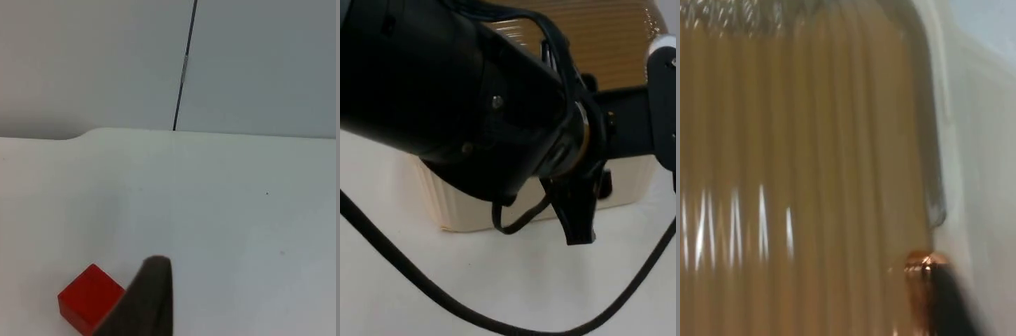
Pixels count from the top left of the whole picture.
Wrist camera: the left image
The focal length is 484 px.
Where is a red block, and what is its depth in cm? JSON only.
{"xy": [90, 298], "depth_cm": 49.5}
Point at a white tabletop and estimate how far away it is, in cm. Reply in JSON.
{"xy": [273, 225], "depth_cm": 64.5}
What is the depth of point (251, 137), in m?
0.747
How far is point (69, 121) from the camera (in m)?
0.703
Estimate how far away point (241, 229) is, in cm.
63.4
